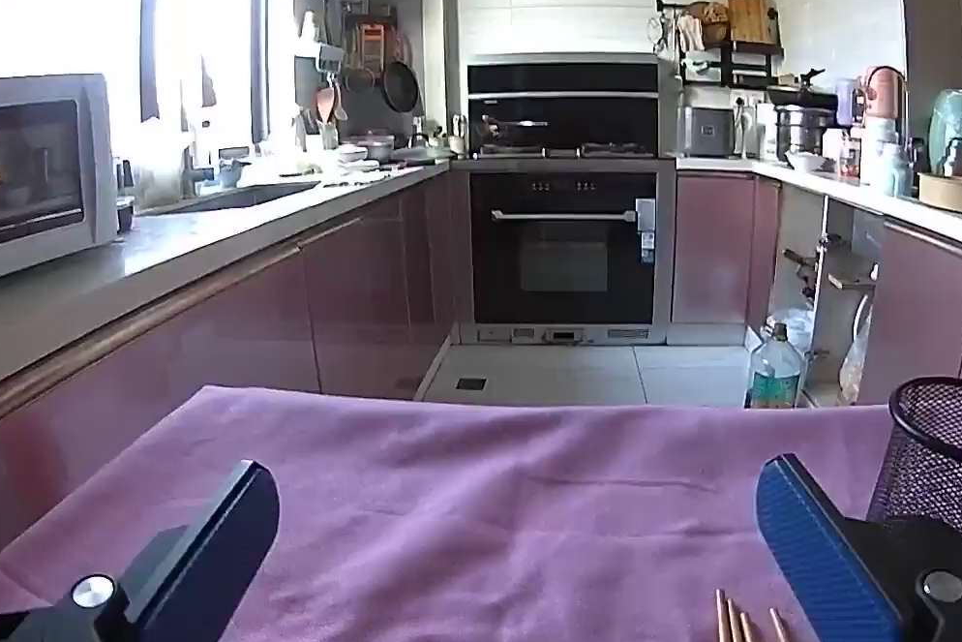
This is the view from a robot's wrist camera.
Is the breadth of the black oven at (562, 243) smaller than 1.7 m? yes
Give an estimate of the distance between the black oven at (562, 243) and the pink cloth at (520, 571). about 2.167 m
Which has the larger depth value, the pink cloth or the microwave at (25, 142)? the microwave
